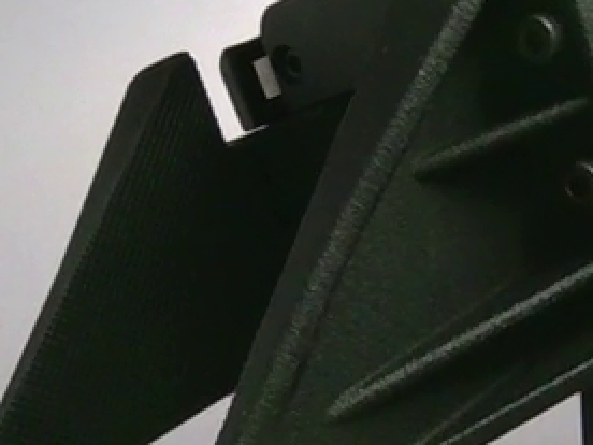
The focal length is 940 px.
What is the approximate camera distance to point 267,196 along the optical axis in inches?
7.59

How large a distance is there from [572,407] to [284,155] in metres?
0.556

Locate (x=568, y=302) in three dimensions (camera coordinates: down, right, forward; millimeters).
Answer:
(11, 39, 129)

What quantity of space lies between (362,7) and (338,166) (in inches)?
2.10

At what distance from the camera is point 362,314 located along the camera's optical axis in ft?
0.381

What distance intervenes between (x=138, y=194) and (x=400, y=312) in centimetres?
7.6

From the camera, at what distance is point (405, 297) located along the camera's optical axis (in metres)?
0.120

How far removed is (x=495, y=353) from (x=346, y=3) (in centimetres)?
7.3

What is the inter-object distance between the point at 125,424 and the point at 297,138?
0.064 metres

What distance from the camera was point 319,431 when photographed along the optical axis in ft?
0.363

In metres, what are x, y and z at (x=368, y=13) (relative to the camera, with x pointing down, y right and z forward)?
(-0.036, 0.013, 0.165)

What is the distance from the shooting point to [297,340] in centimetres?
11.1

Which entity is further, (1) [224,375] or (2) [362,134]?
(1) [224,375]

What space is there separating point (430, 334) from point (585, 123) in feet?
0.122

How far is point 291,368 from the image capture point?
0.110 meters

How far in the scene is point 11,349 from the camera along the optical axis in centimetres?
73.5

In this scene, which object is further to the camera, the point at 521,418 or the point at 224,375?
the point at 224,375

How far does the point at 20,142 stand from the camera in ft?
2.498

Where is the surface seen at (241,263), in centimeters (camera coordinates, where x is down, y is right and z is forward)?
(0.8, -1.1, 18.9)

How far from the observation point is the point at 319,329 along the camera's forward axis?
0.113 meters
